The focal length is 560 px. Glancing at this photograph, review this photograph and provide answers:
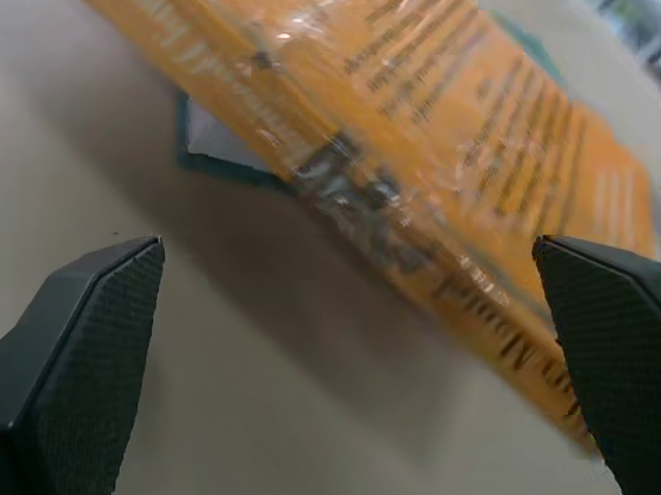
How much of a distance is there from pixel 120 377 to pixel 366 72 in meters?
0.099

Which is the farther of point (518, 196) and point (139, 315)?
point (518, 196)

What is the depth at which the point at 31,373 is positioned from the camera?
5.9cm

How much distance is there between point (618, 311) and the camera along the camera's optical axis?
0.265 ft

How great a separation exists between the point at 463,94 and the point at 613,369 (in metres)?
0.113

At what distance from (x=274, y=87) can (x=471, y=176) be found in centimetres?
6.2

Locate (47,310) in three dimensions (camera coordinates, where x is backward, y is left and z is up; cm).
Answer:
(-6.9, 3.6, -0.8)

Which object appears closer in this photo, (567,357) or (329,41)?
(567,357)

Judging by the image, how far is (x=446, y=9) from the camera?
0.641 ft

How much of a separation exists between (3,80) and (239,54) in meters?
0.097

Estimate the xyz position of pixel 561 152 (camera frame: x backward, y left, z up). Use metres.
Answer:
(-0.198, -0.082, 0.034)

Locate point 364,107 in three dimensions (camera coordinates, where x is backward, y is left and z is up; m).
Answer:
(-0.135, -0.008, 0.034)

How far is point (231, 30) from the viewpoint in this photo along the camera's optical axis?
116 millimetres

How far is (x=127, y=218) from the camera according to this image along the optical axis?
0.165m

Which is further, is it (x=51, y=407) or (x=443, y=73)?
(x=443, y=73)

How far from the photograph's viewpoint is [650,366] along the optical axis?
0.241 feet

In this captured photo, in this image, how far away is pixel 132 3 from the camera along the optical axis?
11.8 cm

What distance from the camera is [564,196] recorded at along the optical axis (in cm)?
18.2

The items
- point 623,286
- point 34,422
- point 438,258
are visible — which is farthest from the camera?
point 438,258

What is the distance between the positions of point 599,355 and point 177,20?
104 mm

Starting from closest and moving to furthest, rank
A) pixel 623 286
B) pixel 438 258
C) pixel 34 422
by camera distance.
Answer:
pixel 34 422 → pixel 623 286 → pixel 438 258

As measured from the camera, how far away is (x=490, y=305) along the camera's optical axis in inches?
4.95

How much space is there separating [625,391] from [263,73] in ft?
0.293
